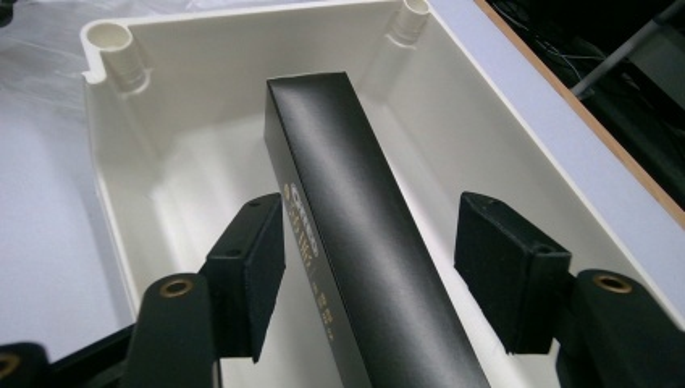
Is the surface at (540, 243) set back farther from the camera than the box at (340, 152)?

no

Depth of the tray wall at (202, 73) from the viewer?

about 19.5 cm

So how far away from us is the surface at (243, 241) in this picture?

about 7.4 cm

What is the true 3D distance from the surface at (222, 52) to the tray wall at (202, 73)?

about 1.7 cm

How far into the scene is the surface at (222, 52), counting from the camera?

about 19.1 cm

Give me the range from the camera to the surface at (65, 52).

about 22.2 cm

